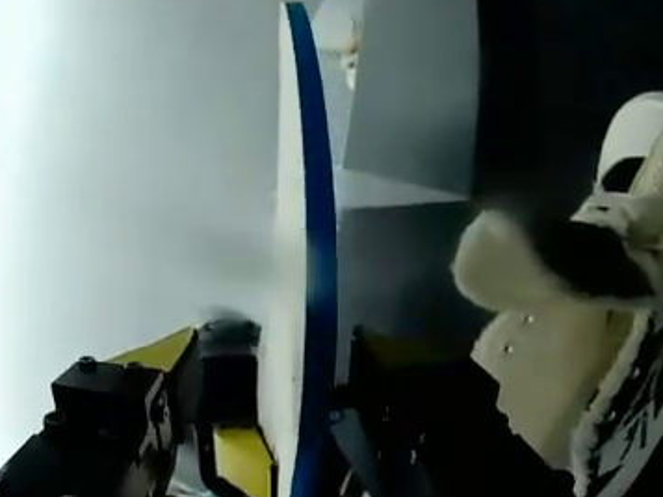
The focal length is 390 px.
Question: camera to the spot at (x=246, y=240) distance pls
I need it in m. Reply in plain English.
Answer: Roughly 1.56 m.

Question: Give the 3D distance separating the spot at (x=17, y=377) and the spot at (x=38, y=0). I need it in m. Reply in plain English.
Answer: 1.75 m or so.

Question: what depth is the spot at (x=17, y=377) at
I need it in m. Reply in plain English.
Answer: Estimated at 1.31 m.

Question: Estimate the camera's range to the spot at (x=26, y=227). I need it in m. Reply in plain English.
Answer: 1.27 m, roughly.

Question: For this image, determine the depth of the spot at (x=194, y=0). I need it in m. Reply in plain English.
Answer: It's roughly 1.36 m from the lens.

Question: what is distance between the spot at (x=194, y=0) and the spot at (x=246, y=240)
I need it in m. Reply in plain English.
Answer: It comes to 1.06 m.

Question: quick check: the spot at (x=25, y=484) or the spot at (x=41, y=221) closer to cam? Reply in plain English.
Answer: The spot at (x=25, y=484), I think.

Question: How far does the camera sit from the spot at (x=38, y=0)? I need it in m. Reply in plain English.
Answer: The camera is 1.11 m from the spot at (x=38, y=0).

